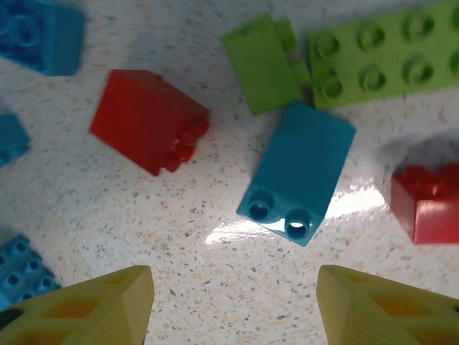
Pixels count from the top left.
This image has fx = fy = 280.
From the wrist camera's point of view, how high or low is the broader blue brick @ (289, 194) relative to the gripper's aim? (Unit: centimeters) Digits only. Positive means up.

1.8

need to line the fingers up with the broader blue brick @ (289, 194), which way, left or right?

right

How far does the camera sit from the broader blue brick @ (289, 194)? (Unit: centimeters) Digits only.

10.8

